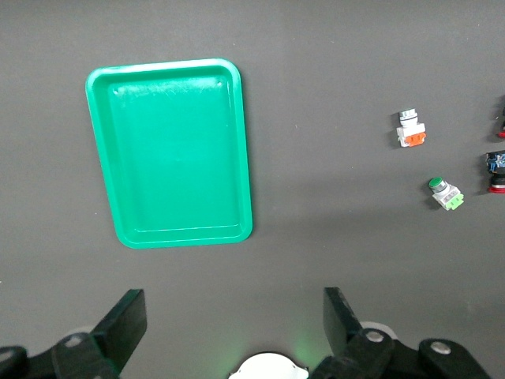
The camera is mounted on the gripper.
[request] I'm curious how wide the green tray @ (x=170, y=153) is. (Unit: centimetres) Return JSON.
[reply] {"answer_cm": 26.7}
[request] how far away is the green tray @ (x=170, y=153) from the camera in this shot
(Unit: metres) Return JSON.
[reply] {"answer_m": 0.570}
